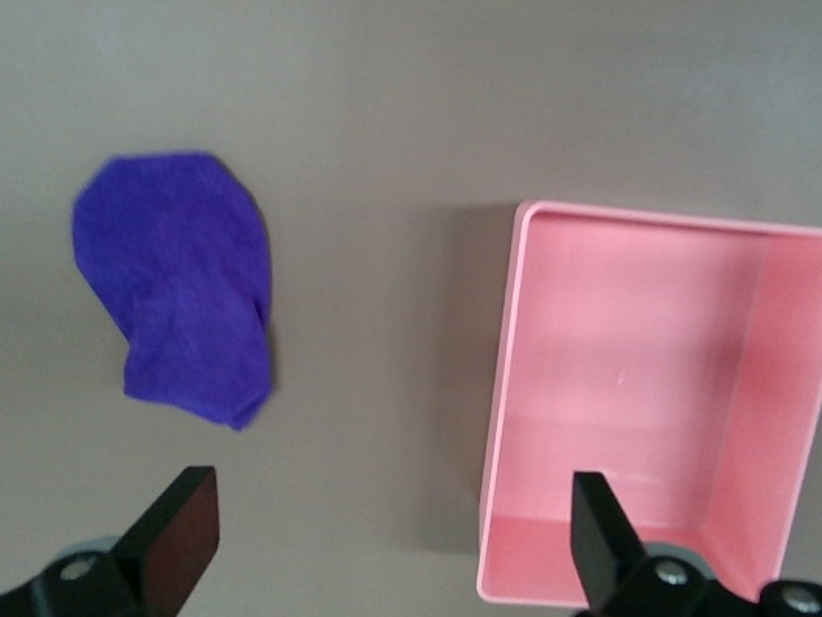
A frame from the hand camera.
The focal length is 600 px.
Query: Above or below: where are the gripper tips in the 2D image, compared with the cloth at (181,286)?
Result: below
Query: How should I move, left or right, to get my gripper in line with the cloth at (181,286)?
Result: left
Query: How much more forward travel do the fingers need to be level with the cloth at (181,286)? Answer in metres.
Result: 0.345
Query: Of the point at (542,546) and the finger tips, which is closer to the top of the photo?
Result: the finger tips
